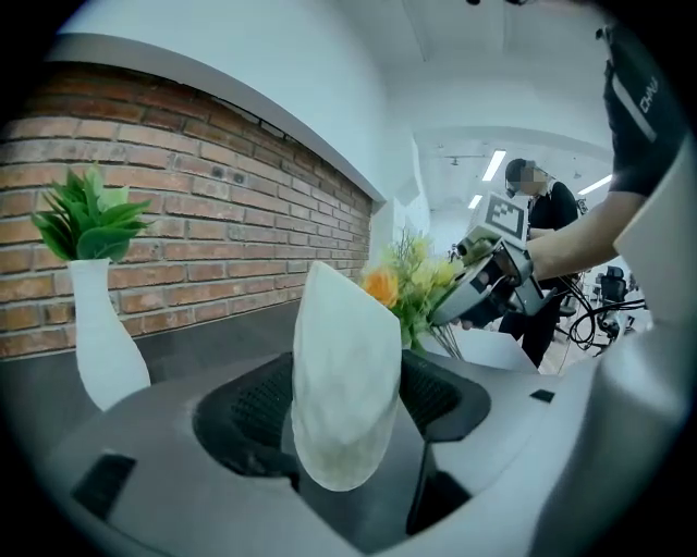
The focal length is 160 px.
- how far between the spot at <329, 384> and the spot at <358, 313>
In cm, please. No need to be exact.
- 4 centimetres.
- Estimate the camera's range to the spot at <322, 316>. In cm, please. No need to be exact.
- 8 centimetres.
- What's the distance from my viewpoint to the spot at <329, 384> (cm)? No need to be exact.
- 7 centimetres.
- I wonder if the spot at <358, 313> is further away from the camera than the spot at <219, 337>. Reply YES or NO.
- NO.
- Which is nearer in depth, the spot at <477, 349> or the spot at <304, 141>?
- The spot at <477, 349>.
